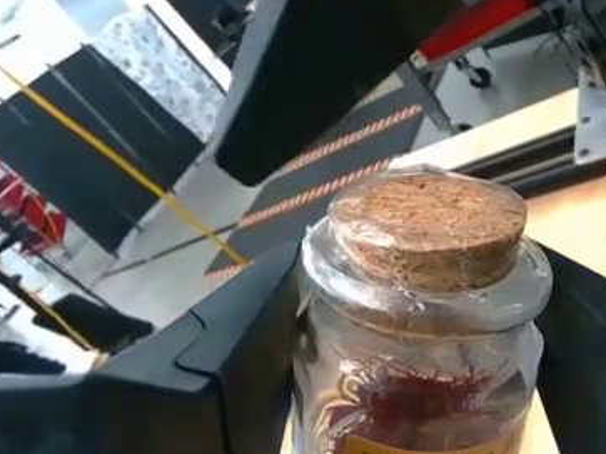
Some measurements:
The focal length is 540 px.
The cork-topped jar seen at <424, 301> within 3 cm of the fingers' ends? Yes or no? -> No.
